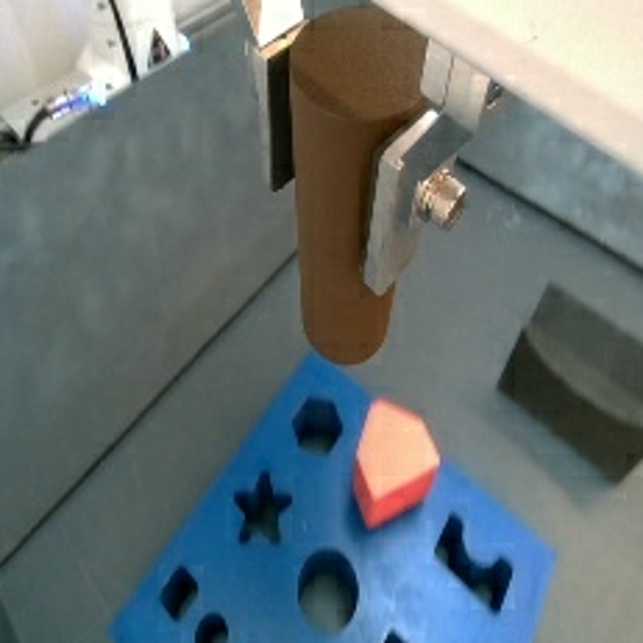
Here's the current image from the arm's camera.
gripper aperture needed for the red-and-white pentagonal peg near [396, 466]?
It's about 58 millimetres across.
